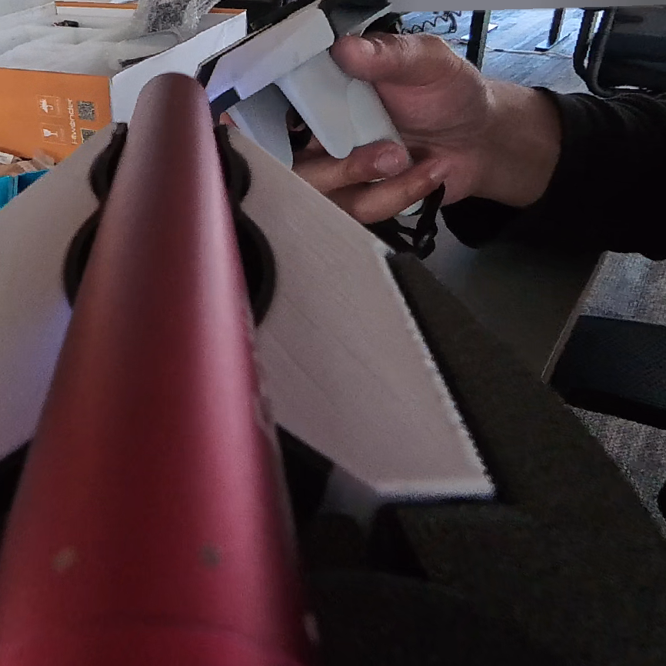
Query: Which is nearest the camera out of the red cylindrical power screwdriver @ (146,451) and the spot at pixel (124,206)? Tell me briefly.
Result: The red cylindrical power screwdriver @ (146,451), I think.
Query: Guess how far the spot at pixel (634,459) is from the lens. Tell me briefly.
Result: The spot at pixel (634,459) sits about 139.9 cm away.
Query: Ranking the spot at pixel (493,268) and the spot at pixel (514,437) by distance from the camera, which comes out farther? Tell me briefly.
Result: The spot at pixel (493,268), I'd say.
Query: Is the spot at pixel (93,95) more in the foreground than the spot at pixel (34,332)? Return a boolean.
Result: False
